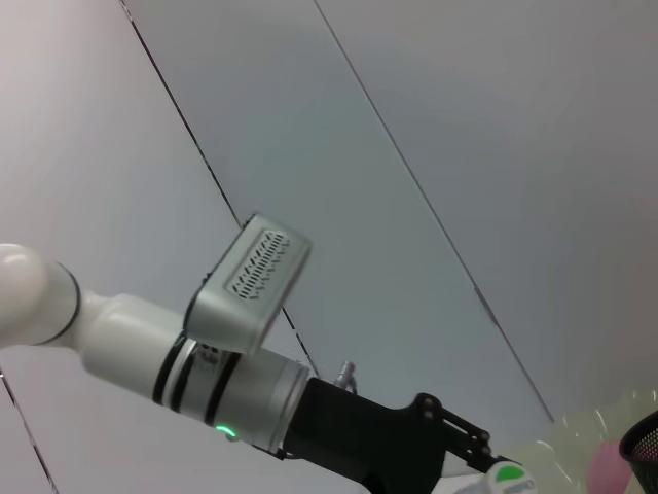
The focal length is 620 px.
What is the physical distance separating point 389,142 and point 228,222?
40.5 centimetres

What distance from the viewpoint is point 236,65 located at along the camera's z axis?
2.902 ft

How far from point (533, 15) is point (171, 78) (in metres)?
0.672

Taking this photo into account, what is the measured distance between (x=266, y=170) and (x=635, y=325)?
54.6 centimetres

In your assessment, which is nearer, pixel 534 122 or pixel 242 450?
pixel 534 122

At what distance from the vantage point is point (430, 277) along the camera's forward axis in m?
0.736

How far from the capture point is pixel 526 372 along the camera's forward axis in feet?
2.212

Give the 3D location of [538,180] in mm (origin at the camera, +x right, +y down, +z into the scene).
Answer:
(188, -64, 584)

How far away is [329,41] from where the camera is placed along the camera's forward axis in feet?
2.389

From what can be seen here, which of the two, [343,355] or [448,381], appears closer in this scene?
[448,381]

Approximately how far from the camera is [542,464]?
0.591 m

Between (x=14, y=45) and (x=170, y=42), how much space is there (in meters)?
0.231

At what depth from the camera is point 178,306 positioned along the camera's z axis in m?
0.942

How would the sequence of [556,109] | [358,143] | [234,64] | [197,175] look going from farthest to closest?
[197,175], [234,64], [358,143], [556,109]

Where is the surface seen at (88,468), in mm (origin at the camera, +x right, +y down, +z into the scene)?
(-321, 286, 818)

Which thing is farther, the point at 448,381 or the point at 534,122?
the point at 448,381

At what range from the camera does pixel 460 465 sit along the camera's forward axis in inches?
31.64

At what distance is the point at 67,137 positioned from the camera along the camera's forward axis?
37.50 inches

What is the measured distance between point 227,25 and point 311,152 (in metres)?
0.220

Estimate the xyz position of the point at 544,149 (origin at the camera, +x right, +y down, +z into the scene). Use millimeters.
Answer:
(189, -90, 569)

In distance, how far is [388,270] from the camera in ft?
2.591

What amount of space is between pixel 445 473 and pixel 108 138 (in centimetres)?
70.4

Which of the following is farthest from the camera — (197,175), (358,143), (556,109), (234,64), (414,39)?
(197,175)
